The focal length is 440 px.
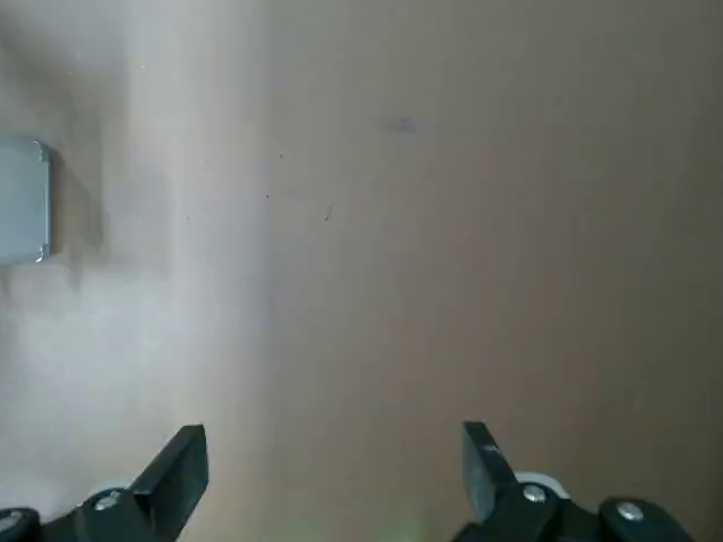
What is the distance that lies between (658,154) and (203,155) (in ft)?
1.943

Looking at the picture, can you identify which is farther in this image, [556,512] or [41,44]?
[41,44]

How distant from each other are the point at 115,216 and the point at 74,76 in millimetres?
189

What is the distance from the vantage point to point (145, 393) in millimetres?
643

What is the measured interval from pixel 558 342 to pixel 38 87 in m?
0.782

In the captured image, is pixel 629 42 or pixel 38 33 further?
pixel 38 33

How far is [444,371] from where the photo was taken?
2.018 ft

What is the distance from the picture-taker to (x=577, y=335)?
598 millimetres

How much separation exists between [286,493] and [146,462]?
217 mm

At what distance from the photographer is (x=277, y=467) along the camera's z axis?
0.650 m

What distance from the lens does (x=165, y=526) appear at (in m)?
0.114

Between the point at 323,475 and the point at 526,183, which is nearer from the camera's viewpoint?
the point at 526,183

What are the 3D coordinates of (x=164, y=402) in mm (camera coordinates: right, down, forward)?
(-289, 193, 644)

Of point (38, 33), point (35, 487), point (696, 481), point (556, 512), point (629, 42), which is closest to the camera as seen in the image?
point (556, 512)

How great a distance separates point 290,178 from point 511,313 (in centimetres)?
35.0

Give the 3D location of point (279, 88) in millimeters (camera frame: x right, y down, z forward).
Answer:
(-106, -237, 570)

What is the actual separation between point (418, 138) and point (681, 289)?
0.404 metres

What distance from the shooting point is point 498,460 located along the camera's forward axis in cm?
11.3

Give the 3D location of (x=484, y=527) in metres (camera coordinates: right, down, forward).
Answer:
(0.023, 0.048, 0.081)

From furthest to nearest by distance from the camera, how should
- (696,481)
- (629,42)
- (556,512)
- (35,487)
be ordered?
(35,487) > (696,481) > (629,42) > (556,512)

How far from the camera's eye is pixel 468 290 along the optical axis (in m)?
0.597

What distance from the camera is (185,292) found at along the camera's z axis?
61.8 centimetres

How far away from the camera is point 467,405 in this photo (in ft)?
2.036
